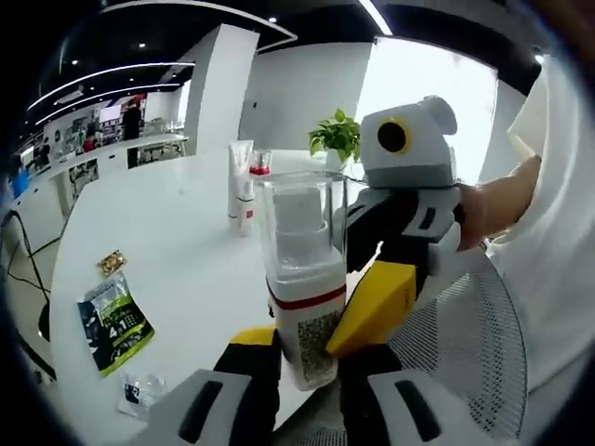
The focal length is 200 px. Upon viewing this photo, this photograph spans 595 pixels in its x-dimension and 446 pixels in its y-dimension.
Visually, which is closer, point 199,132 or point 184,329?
point 184,329

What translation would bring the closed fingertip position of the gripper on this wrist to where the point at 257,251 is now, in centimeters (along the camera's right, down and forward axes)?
(-8.7, -1.9, 23.1)

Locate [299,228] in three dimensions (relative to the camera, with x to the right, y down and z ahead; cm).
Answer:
(-0.2, -0.2, 6.9)

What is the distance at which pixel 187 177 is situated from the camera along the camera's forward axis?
2.010ft

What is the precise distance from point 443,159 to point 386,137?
4.5 centimetres

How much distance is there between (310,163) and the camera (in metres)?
1.131

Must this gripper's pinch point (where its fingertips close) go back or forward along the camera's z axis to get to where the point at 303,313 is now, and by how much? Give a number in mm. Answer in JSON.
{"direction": "back", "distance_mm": 50}

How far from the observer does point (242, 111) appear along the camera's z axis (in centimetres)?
302.5

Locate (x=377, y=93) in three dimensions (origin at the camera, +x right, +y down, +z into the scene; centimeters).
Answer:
(91.5, -180.8, 192.0)

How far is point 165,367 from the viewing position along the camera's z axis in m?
0.137

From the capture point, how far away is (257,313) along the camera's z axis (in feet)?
0.797

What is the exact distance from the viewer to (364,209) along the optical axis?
0.141 meters

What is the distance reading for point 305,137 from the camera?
2.660 metres

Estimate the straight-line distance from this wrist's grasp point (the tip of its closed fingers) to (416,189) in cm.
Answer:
12.3

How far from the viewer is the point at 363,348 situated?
73 mm

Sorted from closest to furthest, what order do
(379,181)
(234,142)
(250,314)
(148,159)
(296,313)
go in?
1. (296,313)
2. (379,181)
3. (250,314)
4. (234,142)
5. (148,159)

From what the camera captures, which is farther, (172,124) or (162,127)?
(172,124)

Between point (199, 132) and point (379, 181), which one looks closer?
point (379, 181)

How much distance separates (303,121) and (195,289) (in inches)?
114.95

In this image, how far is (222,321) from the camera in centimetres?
21.8

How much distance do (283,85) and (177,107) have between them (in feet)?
10.905

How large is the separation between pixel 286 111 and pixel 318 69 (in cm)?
85.8

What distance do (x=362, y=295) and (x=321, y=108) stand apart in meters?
2.932

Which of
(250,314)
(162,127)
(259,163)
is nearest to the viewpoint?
(250,314)

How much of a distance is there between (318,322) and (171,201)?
0.545 metres

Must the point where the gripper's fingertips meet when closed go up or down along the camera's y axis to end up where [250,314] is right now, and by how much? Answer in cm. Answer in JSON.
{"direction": "down", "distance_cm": 5.6}

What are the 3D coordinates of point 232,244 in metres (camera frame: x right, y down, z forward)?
(-0.139, 0.020, 0.353)
